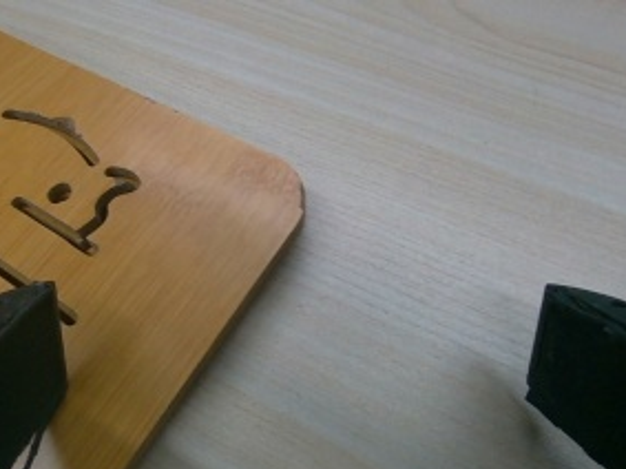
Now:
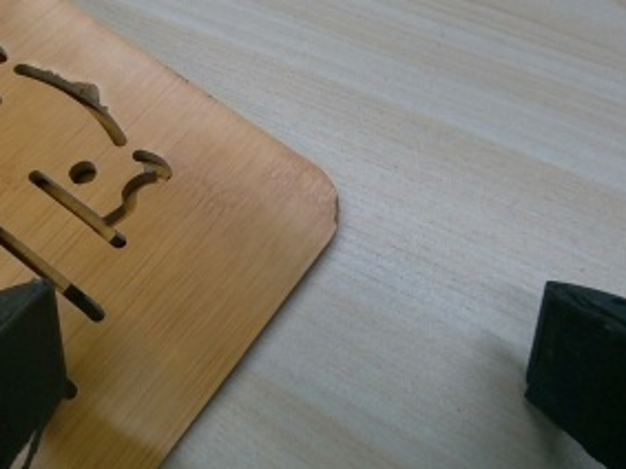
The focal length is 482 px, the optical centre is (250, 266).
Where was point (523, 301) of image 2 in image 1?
out of view
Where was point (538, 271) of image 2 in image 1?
out of view
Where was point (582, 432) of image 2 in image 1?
on the gripper
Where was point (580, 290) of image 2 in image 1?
on the gripper
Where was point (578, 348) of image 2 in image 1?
on the gripper
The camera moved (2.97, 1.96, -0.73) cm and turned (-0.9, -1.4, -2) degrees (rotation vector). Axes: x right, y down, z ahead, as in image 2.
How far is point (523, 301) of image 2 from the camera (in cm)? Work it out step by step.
Match in image 1: out of view, so can't triangulate
Estimated depth ~ 10.6 cm
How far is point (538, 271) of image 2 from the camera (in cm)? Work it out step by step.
Match in image 1: out of view, so can't triangulate
Estimated depth ~ 10.9 cm
